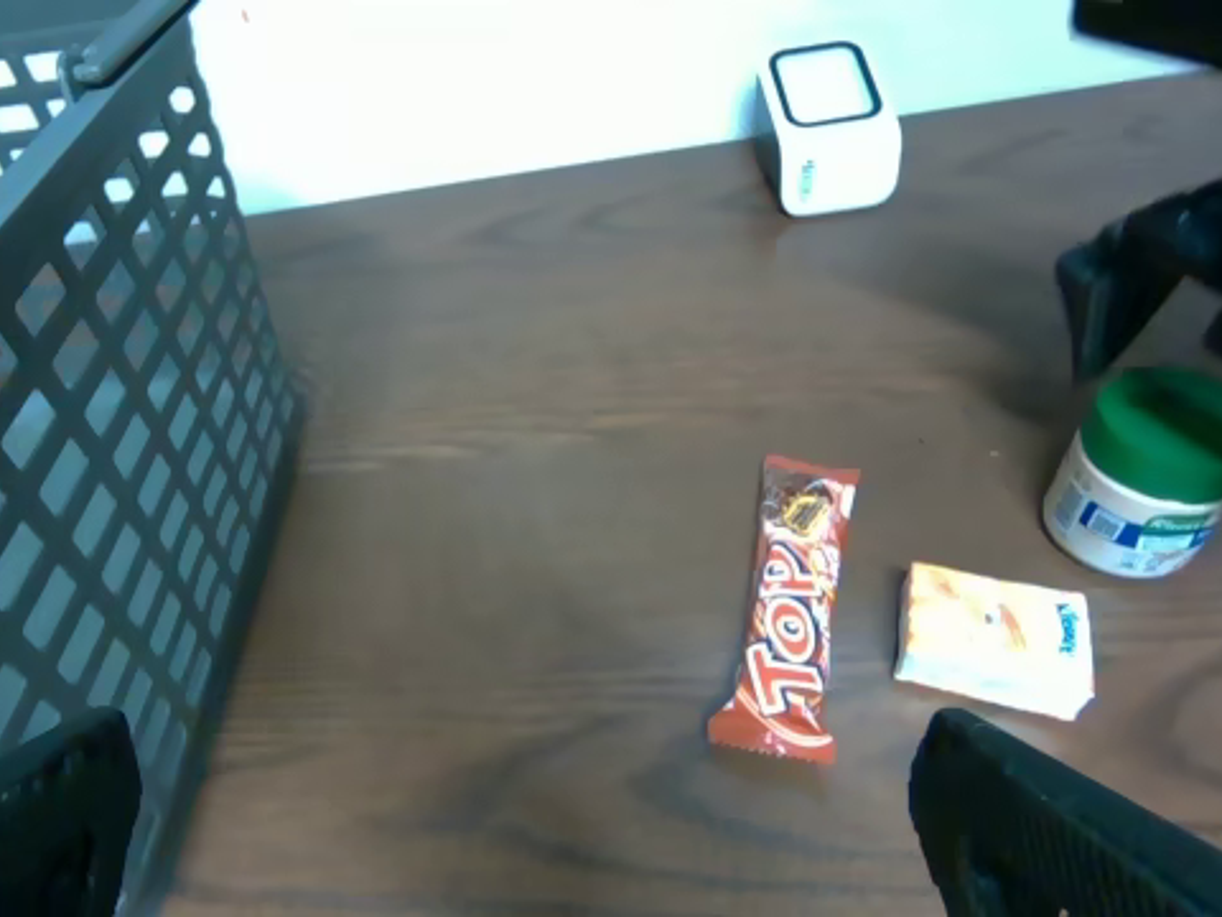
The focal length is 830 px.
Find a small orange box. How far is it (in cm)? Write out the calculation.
Location: (996, 632)
Endpoints: (986, 700), (1009, 580)
Span in pixels = sqrt((1009 - 986)^2 + (700 - 580)^2) = 122 px
True span: about 5.6 cm
Distance from the camera = focal length * true span / span in pixels = 830 * 5.6 / 122 = 38.1 cm
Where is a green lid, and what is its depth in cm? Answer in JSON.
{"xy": [1154, 472], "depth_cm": 34.8}
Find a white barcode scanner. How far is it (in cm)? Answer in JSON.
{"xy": [831, 128], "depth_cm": 60.3}
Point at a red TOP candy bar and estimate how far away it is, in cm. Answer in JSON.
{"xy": [793, 612], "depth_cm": 39.0}
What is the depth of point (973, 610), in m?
0.370
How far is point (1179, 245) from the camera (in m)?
0.305
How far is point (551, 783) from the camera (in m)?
0.377
